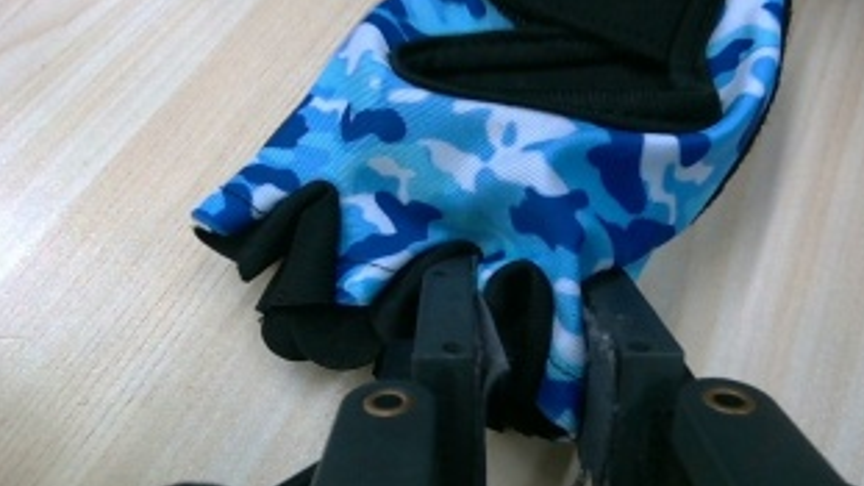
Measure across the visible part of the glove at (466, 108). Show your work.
Real size ≈ 6.0 cm
Edges: (349, 37), (674, 235)
Size in the image = sqrt((674 - 349)^2 + (235 - 37)^2) = 381 px
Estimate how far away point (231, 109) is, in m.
0.155
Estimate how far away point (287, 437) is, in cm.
11.4
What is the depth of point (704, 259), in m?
0.120
